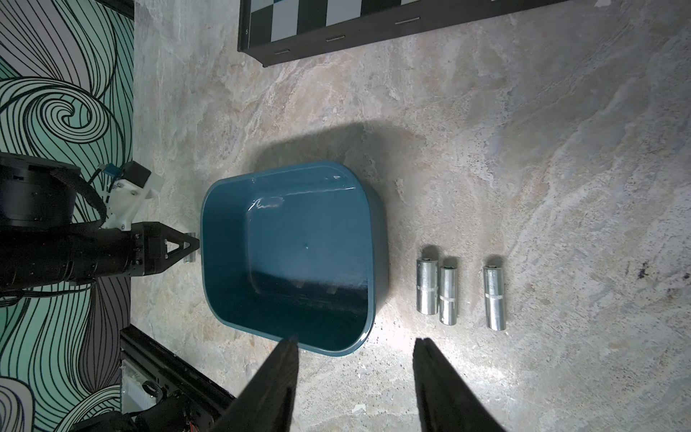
How far is it, along the gripper's heading, from the fingertips to the thicker socket @ <493, 273> in metres? Number only.
0.097
How far is it, along the gripper's heading, from the fingertips to the silver socket @ <428, 272> in metres? Number only.
0.112
For the silver socket @ <428, 272>, what's the left/right correction for the gripper in metres? Number only. Positive means left.
-0.068
How far do the fingertips need to slide left or right to match up with the thicker socket @ <493, 273> in metres? Number only. Count left as positive.
-0.116
